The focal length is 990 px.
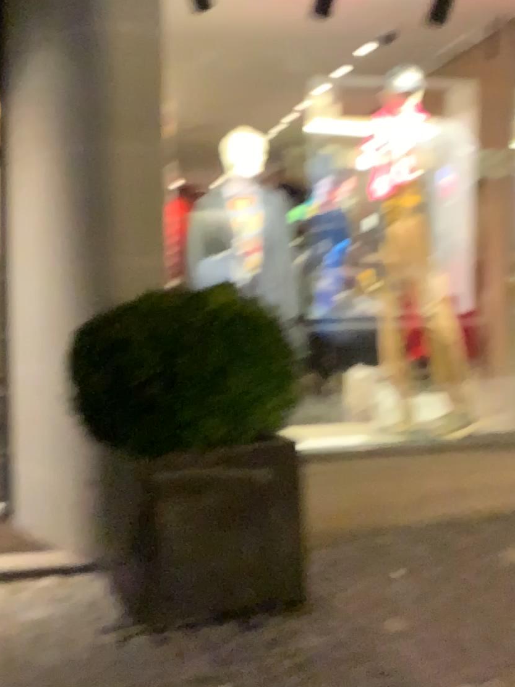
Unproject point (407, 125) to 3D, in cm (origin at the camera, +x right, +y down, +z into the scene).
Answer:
(71, -103, 469)

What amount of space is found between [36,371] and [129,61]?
58.1 inches

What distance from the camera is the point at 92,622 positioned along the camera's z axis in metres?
3.40

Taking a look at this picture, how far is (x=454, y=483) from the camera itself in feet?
14.8

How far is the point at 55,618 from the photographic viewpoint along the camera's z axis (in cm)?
345

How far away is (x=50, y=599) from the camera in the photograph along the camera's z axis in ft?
11.9

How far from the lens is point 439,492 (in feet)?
14.8

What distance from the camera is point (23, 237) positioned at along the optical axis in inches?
179

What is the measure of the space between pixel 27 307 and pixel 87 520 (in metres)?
1.07

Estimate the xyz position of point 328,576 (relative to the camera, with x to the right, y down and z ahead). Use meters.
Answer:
(0.26, 0.87, 3.78)

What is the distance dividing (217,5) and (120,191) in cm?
153

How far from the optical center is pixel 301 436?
183 inches

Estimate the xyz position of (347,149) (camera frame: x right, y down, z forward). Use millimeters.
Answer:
(413, -893, 4564)

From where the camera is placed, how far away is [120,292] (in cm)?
390

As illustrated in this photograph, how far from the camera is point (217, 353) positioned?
3.27 meters
